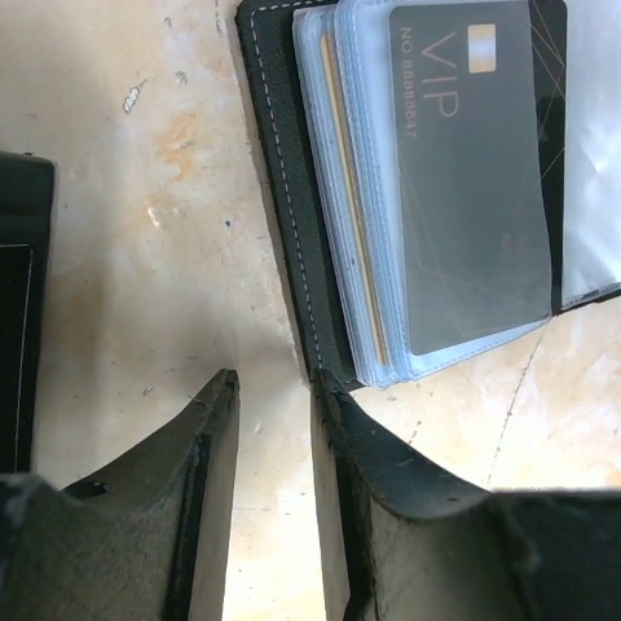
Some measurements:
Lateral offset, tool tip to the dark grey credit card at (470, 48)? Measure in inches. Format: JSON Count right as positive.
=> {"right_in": 1.9}
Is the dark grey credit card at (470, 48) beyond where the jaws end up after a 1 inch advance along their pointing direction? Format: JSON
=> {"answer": true}
